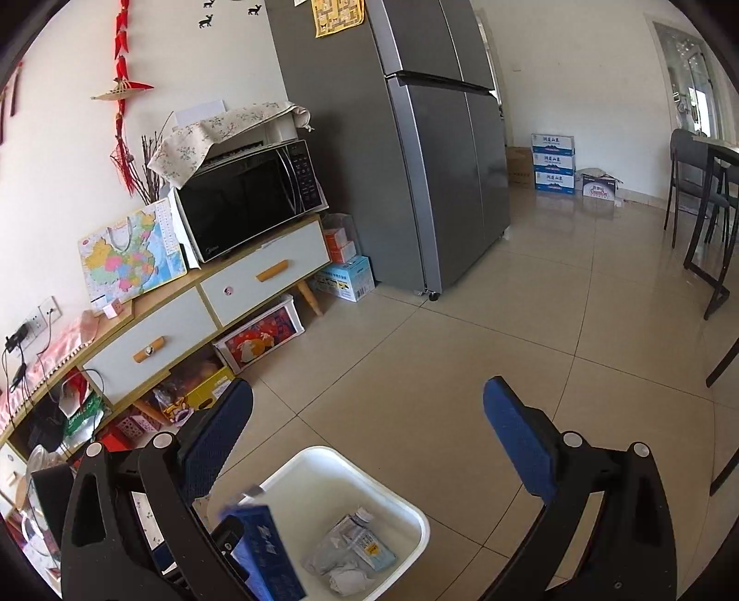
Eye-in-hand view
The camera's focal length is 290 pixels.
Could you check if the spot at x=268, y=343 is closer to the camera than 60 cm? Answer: no
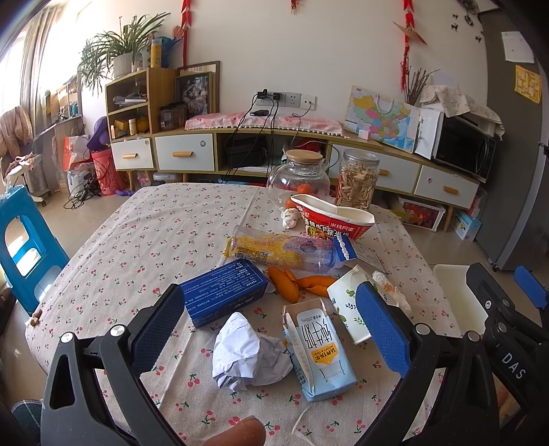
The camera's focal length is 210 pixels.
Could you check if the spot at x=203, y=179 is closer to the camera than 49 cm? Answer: no
